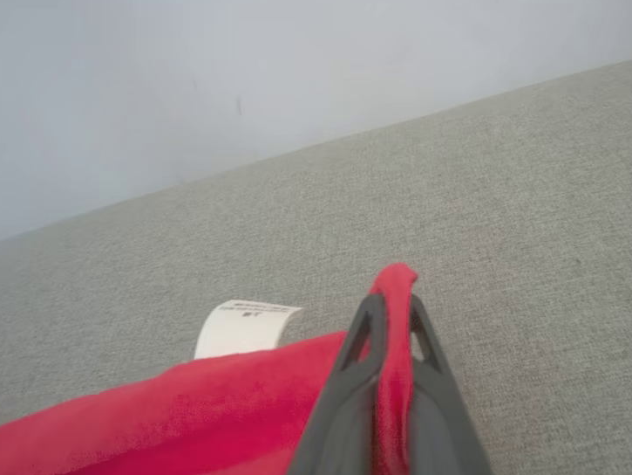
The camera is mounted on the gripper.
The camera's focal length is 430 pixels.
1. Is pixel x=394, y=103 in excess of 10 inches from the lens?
yes
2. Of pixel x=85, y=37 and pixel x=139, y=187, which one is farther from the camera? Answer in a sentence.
Between pixel x=139, y=187 and pixel x=85, y=37, the one lying at greater depth is pixel x=139, y=187.
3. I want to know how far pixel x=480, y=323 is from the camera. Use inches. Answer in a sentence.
Along the camera's viewing axis, pixel x=480, y=323 is 6.2 inches out.
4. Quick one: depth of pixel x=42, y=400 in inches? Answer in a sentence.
The distance from the camera to pixel x=42, y=400 is 8.4 inches.
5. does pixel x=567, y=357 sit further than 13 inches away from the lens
no
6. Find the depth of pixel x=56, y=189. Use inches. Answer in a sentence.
The distance between the lens and pixel x=56, y=189 is 23.3 inches.
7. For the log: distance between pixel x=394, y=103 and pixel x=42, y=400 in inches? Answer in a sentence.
A string stretched from pixel x=394, y=103 to pixel x=42, y=400 would measure 15.6 inches.
